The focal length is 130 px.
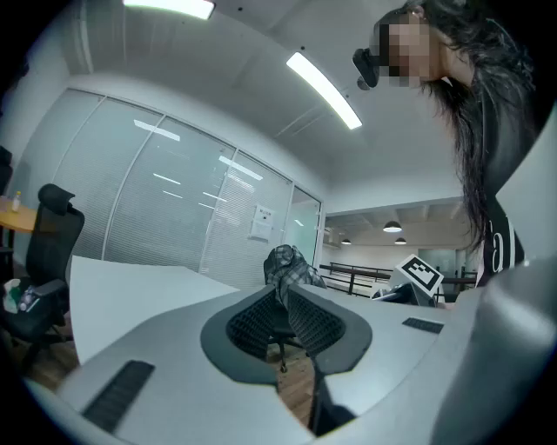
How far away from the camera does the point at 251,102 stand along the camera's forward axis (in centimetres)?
180.7

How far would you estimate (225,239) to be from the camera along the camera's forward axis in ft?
4.987

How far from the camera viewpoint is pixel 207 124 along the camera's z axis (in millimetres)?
1385

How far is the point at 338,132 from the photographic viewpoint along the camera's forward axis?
2.298m

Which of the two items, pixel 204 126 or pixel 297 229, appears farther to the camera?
pixel 297 229

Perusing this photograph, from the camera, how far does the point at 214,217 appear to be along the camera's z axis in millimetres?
1451

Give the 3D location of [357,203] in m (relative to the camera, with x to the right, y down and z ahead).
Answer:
(1.517, -0.351, 2.322)

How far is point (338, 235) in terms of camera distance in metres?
4.429

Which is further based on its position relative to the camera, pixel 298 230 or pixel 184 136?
pixel 298 230

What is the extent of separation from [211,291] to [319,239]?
7.723 feet

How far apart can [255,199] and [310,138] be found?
6.638ft

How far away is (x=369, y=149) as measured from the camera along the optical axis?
232.0 cm

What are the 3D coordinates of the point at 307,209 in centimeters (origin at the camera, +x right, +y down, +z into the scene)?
(56.9, -23.9, 257.8)

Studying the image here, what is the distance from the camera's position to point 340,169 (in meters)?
2.850

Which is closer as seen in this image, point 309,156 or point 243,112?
point 243,112

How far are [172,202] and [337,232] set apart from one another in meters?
4.497

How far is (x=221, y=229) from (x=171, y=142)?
122.0 centimetres
